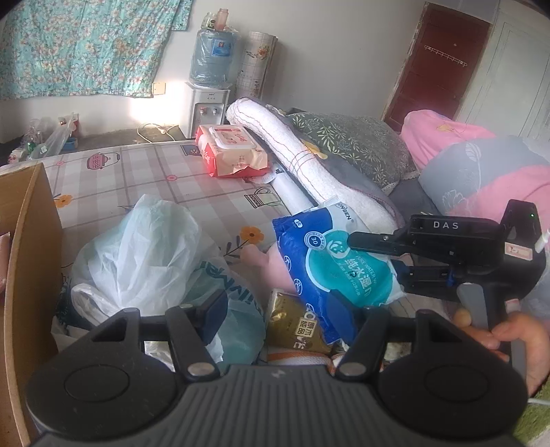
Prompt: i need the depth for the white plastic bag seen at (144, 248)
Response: It's 18.6 cm away.

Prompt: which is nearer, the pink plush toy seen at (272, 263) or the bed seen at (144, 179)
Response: the pink plush toy

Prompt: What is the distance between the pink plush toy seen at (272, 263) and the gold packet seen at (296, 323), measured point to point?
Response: ~6.7 cm

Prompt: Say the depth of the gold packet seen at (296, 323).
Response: Close to 23.1 cm.

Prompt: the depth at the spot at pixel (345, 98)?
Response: Roughly 227.1 cm.

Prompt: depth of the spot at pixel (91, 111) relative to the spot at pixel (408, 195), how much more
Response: Around 70.9 cm, I think.

